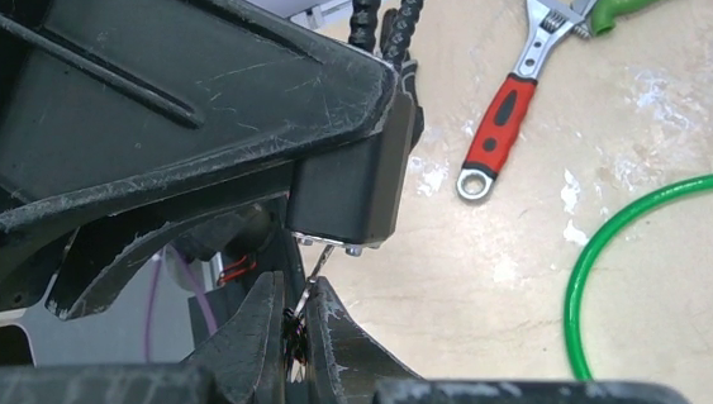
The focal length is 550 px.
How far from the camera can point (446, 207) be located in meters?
0.54

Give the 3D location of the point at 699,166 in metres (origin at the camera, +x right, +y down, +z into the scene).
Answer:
(0.289, -0.030, 0.491)

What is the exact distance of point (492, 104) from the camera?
54.3 centimetres

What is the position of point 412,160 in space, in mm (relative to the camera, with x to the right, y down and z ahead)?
(54, -42, 559)

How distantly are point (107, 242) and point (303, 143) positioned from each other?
0.08m

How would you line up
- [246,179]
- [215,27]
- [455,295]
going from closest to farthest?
[215,27] → [246,179] → [455,295]

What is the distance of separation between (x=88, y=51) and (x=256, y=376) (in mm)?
75

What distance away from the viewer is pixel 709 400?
0.43m

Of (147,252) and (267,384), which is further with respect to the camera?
(147,252)

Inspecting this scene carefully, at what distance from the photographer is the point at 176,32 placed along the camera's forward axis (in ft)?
0.34

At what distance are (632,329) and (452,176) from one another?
19.8cm

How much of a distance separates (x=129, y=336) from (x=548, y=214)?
0.44 meters

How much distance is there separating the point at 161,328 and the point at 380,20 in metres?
0.41

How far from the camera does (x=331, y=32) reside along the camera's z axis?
645 millimetres

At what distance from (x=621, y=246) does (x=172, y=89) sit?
465 mm

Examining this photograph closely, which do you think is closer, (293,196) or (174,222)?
(293,196)

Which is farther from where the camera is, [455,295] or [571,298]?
[455,295]

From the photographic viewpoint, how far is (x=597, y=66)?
54.3 centimetres

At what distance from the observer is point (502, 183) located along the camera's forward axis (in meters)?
0.53

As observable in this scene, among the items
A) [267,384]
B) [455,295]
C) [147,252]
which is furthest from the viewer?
[455,295]

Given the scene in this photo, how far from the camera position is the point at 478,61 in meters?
0.58

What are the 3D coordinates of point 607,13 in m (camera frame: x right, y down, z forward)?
(0.235, -0.178, 0.538)

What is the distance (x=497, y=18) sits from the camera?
587 mm
